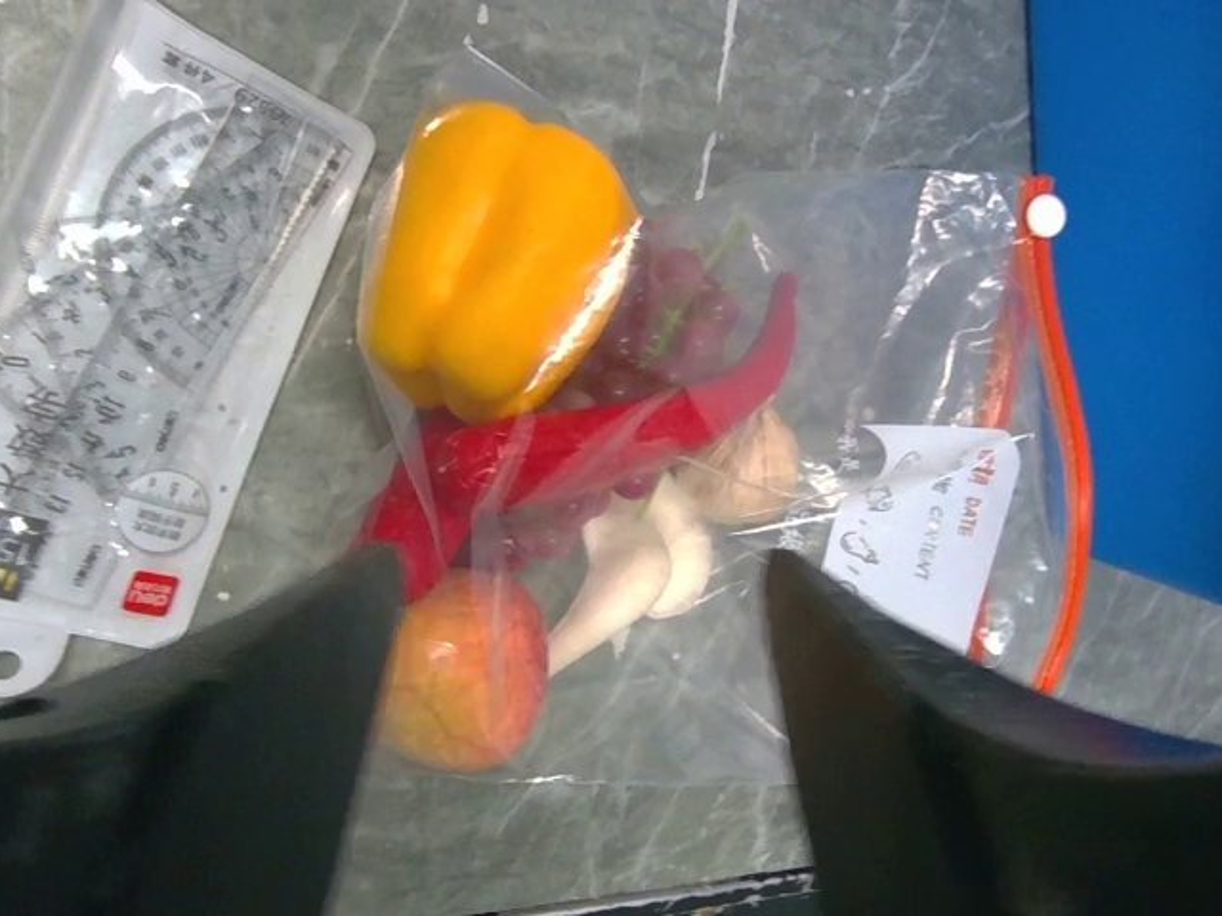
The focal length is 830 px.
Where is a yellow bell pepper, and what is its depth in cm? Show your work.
Position in the image: (493, 287)
Opposite edges: (459, 416), (541, 124)
Apparent size = √((541 − 459)² + (416 − 124)²) = 303 px
True size ≈ 8.3 cm
Depth = focal length × true size ÷ apparent size = 830 × 8.3 ÷ 303 = 22.7 cm
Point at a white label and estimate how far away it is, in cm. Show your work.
Position in the image: (909, 554)
Opposite edges: (843, 501), (995, 545)
Apparent size = √((995 − 843)² + (545 − 501)²) = 158 px
True size ≈ 4.9 cm
Depth = focal length × true size ÷ apparent size = 830 × 4.9 ÷ 158 = 25.7 cm
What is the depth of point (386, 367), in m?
0.22
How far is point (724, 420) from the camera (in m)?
0.26
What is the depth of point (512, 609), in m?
0.25
